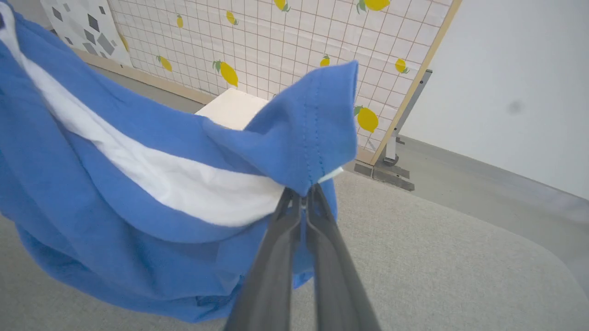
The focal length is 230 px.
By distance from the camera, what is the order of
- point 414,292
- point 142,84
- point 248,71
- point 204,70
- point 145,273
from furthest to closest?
1. point 142,84
2. point 204,70
3. point 248,71
4. point 414,292
5. point 145,273

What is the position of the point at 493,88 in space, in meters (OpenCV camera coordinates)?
(0.672, -0.254, 0.743)

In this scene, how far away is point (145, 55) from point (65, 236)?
1212 mm

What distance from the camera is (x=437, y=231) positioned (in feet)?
1.175

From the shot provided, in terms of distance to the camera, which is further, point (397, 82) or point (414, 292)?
point (397, 82)

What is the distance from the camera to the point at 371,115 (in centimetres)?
81.8

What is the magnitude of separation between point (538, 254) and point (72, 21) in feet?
6.282

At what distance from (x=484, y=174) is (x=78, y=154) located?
1.290 meters

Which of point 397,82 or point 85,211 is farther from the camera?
point 397,82

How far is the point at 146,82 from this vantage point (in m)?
1.185

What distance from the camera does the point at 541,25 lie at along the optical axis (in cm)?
59.8

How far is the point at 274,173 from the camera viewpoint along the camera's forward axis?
0.329ft

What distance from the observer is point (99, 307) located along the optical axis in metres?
0.230

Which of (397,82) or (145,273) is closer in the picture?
(145,273)

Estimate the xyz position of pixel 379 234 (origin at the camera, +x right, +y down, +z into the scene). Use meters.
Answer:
(0.126, 0.105, 0.335)

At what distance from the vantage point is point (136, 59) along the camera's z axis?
1.096m

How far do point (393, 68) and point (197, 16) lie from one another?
719mm

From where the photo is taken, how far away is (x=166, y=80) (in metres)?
1.115

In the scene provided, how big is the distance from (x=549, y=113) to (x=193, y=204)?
1.107 metres

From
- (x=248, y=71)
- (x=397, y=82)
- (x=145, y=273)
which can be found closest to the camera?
(x=145, y=273)

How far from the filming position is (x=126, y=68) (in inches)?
46.00

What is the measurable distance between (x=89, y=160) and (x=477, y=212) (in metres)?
1.147

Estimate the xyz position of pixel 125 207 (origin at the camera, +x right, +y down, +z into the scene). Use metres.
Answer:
(-0.104, 0.027, 0.138)
